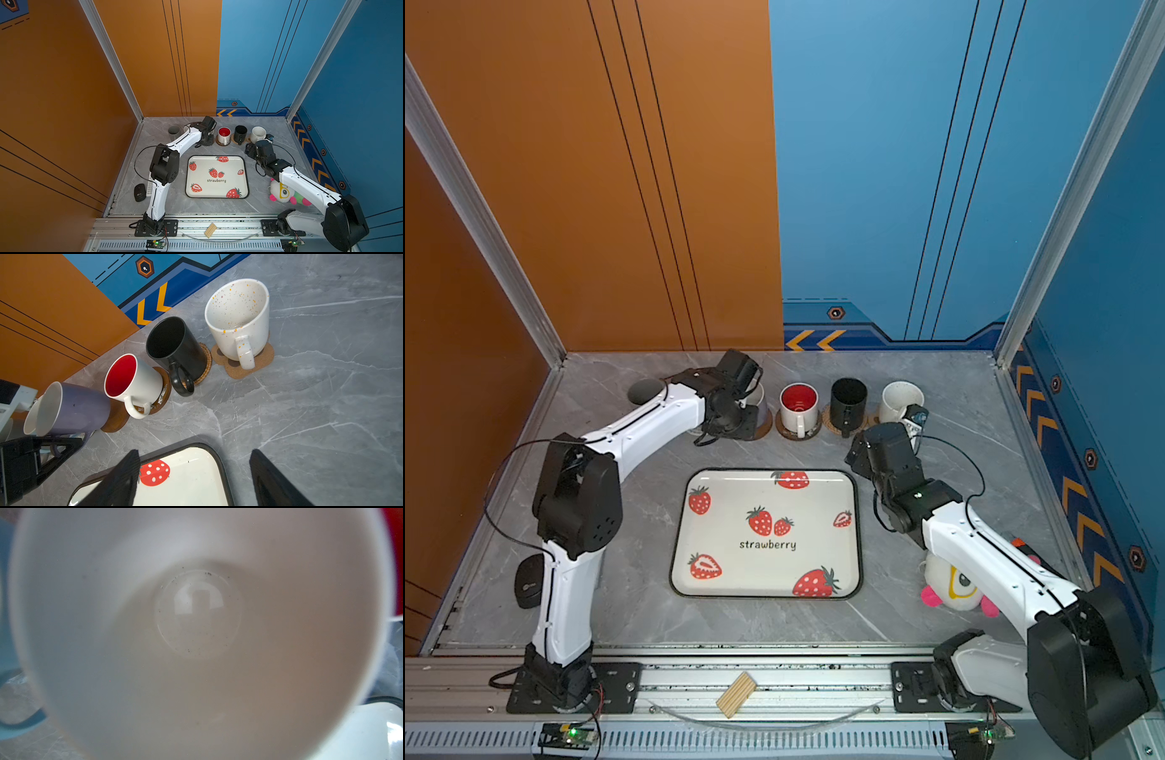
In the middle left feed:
**Question:** What's the left/right, up/down, in/out move that gets the jaws onto the speckled white mug seen at (240, 319)? Use m. Roughly is fine.
**Answer:** 0.09 m to the right; 0.06 m up; 0.23 m forward

**Question:** Determine if the brown paw-print coaster seen at (261, 360) is positioned left of the end effector. (yes/no)
**Answer:** no

**Question:** Check which is nearer my gripper tips — the tan rattan coaster seen at (209, 358) or the brown wooden disc coaster seen at (116, 420).
**Answer:** the tan rattan coaster

**Question:** Along the approach axis, how far is the lilac-outside white mug seen at (76, 409) ahead of the jaws? Use m. Roughly is fine.
**Answer:** ~0.14 m

